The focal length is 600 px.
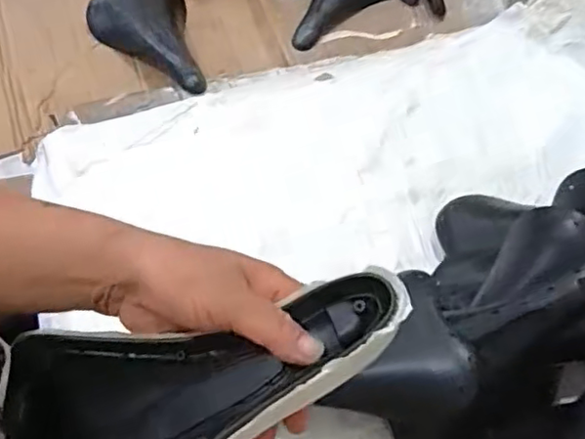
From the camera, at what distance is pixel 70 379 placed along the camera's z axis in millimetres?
356

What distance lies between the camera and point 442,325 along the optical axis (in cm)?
57.2

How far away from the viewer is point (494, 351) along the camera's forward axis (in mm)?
567

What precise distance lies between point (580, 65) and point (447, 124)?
21.0 centimetres

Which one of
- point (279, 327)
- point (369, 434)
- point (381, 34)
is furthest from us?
point (381, 34)

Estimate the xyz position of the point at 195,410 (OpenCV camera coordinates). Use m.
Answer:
(-0.053, 0.104, 0.331)

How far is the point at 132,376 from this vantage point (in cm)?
34.8

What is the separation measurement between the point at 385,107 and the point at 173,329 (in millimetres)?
563

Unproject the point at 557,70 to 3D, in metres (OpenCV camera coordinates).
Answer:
(0.363, -0.205, 0.849)

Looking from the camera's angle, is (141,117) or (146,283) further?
(141,117)

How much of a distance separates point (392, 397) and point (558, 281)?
18.0 centimetres

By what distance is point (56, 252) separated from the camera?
0.315m

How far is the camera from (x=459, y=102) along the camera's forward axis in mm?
833

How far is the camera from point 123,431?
0.338m

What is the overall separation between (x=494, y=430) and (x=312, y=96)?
45.8cm

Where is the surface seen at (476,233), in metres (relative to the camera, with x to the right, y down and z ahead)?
(0.200, 0.014, 0.677)

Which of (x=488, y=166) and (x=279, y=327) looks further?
(x=488, y=166)

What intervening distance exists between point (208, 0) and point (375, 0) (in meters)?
0.281

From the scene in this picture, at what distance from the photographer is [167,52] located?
80.7cm

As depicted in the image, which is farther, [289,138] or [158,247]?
[289,138]

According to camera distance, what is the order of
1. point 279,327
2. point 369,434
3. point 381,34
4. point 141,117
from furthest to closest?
point 381,34, point 141,117, point 369,434, point 279,327

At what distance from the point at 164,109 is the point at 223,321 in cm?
50.6

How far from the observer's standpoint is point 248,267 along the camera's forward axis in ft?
1.092
